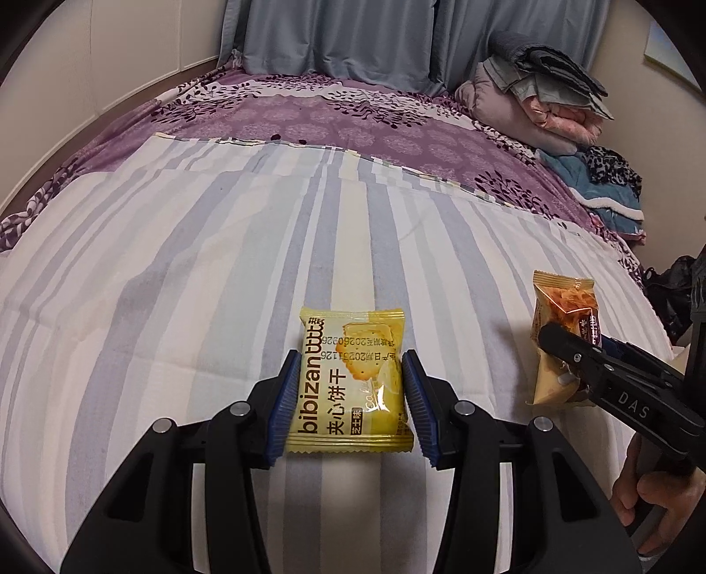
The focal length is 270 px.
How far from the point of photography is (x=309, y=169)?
0.410 meters

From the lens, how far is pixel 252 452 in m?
0.061

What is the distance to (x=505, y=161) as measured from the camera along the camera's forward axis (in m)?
0.695

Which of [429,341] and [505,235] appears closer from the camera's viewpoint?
[429,341]

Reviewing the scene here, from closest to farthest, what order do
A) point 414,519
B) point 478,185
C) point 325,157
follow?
point 414,519 < point 325,157 < point 478,185

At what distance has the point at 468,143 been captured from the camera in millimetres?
704

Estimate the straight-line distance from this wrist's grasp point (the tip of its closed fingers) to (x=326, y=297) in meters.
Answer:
0.069

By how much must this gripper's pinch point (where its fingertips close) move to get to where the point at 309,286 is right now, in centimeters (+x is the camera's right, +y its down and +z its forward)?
(-2.9, -3.7, 6.4)

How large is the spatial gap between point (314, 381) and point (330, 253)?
0.437 ft

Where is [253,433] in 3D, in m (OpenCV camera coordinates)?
(-0.028, 0.041, 0.068)

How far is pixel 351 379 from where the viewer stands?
110mm

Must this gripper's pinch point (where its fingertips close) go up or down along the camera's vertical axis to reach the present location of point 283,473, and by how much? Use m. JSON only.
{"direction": "down", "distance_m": 0.059}

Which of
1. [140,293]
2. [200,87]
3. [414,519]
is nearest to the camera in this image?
[414,519]

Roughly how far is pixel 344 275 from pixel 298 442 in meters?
0.134

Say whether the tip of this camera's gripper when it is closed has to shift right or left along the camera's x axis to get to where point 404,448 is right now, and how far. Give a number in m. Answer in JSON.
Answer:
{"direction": "right", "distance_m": 0.023}

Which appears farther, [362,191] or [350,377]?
[362,191]

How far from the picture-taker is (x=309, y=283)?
7.74 inches

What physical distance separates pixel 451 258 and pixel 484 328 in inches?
3.07

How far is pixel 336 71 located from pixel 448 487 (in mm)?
1347

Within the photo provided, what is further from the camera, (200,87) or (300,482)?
(200,87)

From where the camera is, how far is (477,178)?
1.824 ft

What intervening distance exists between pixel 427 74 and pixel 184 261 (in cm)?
125.2

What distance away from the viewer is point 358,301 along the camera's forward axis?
193 millimetres

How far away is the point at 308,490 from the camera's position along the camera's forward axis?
0.359 ft

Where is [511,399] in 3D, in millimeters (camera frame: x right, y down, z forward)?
(115, 78, 157)

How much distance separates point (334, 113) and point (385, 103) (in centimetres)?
28.8

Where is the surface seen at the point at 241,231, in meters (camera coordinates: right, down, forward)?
(-0.096, -0.052, 0.224)
